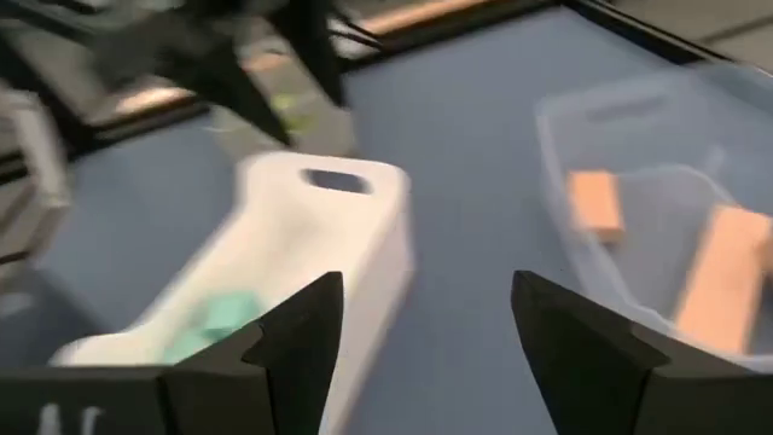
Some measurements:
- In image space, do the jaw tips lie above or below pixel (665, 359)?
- In the image, the jaw tips are above pixel (665, 359).
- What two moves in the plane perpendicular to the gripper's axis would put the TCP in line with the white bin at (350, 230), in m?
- The gripper should go 0.041 m to the left and 0.065 m down.
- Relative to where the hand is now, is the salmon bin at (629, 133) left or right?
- Right, as far as I can tell.
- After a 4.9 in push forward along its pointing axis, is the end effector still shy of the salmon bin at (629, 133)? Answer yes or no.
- Yes
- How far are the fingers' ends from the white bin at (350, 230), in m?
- About 0.215 m.
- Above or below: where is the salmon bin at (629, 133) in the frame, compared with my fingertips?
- In the frame, the salmon bin at (629, 133) is above the fingertips.
